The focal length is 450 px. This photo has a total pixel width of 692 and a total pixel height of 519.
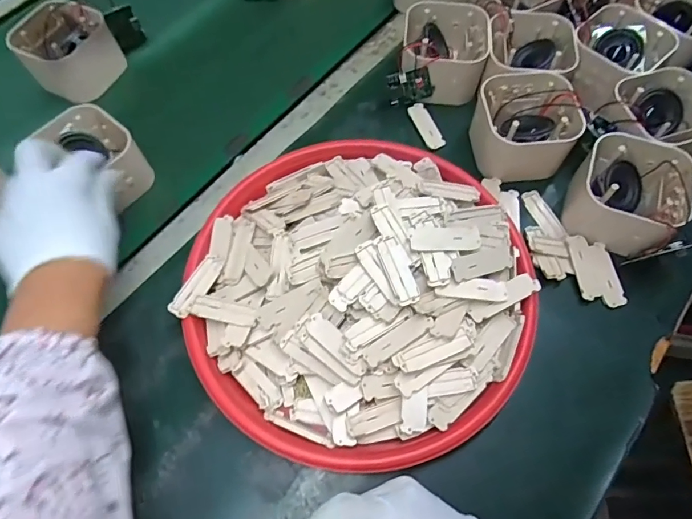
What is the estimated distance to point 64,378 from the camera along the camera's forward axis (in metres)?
0.286

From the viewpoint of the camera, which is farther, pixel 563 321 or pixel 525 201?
pixel 525 201

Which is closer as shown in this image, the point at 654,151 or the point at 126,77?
the point at 654,151

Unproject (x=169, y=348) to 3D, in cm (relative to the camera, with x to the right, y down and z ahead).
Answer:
(-15.4, 7.8, 39.0)

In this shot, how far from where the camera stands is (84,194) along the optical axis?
0.365 m

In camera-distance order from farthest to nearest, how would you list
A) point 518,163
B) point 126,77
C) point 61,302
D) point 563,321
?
point 126,77
point 518,163
point 563,321
point 61,302

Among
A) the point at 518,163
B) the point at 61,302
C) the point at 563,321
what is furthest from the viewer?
the point at 518,163

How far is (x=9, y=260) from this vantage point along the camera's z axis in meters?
0.332

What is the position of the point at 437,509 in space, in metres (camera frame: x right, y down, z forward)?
(0.058, 0.158, 0.275)

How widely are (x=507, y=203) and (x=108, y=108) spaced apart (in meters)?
0.446

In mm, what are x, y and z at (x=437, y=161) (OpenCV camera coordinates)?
(88, -94, 433)

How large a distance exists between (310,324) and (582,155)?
12.12 inches

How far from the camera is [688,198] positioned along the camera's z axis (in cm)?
38.3

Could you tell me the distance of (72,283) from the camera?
0.333m

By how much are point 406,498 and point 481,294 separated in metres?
0.165

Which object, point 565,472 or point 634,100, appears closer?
point 565,472

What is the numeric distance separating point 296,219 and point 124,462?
0.750 feet

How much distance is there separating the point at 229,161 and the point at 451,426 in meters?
0.348

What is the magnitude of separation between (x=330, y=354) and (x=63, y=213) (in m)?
0.234

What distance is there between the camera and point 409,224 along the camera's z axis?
375 millimetres

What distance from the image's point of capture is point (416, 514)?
258mm

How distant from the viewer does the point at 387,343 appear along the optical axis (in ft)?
1.146

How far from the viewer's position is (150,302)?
418mm
